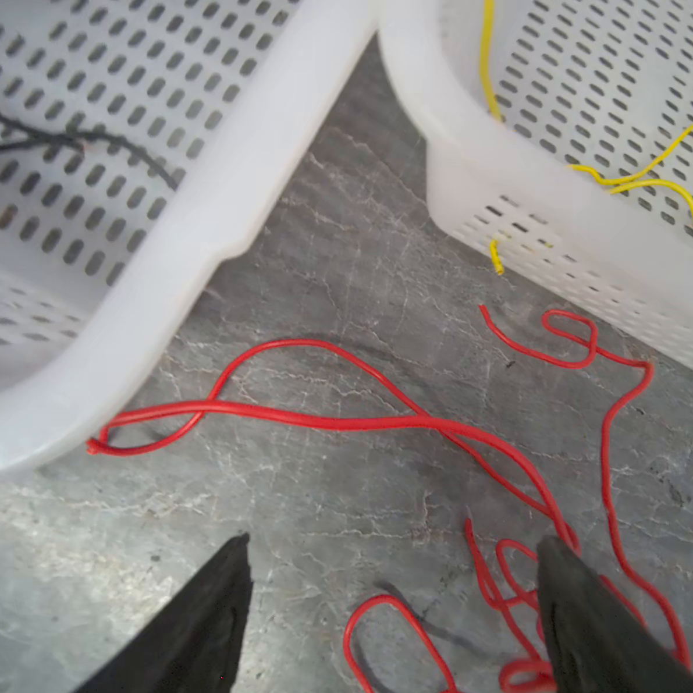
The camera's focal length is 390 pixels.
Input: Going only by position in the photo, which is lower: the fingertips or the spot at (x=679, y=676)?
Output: The spot at (x=679, y=676)
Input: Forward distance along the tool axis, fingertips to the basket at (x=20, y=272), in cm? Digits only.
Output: 9.4
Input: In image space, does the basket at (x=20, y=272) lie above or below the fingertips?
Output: Above
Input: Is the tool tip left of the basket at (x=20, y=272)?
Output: No
